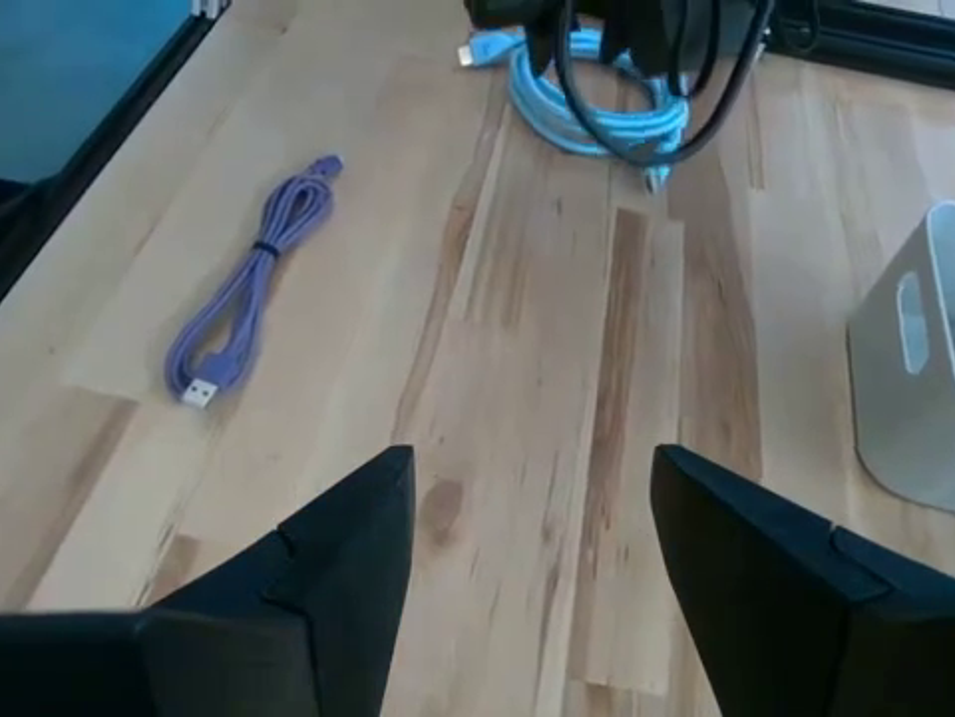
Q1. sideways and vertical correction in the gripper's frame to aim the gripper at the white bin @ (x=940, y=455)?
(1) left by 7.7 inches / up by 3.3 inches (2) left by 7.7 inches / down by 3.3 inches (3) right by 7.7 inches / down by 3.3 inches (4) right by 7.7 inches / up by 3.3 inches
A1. 3

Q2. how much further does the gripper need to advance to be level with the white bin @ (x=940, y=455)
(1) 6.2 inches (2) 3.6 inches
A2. 1

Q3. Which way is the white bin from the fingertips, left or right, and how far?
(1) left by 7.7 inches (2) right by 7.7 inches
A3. 2

